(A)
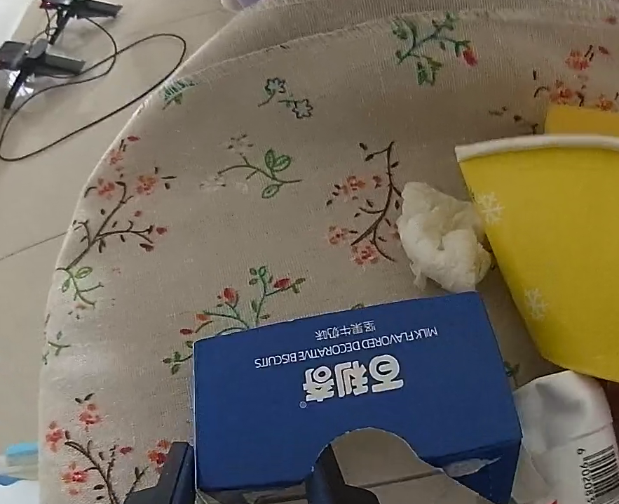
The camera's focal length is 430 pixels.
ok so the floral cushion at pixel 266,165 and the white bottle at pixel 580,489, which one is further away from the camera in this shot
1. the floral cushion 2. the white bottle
1
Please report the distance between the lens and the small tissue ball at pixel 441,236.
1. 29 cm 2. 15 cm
2
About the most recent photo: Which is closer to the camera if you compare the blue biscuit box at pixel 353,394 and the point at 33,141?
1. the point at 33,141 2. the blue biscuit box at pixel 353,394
2
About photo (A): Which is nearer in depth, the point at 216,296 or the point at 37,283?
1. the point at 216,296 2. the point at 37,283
1
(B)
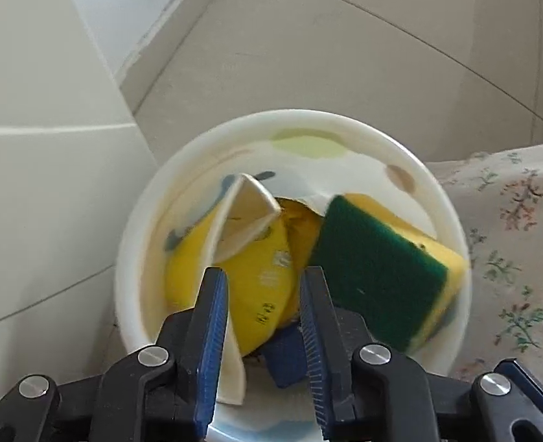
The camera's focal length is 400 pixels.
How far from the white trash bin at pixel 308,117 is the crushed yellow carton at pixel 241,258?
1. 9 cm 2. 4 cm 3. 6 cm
1
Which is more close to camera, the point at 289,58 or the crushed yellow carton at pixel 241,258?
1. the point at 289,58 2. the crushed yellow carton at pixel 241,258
2
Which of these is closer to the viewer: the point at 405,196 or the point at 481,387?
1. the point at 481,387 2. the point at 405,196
1
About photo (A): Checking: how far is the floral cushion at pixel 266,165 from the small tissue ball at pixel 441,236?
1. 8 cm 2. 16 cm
1
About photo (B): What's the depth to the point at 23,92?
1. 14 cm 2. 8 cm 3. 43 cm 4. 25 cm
1
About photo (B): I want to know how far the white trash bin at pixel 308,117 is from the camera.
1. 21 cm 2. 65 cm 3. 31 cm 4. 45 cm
1
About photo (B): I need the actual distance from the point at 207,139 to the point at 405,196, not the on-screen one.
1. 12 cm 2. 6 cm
1
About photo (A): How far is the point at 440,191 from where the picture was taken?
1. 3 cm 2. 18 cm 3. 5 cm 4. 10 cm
2
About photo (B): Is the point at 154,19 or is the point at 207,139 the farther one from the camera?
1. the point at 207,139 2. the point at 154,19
2
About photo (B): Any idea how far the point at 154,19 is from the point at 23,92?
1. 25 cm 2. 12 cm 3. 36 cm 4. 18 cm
3
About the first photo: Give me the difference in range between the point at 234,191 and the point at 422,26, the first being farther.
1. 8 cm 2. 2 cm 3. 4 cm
3
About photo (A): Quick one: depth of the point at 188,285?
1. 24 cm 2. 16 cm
2
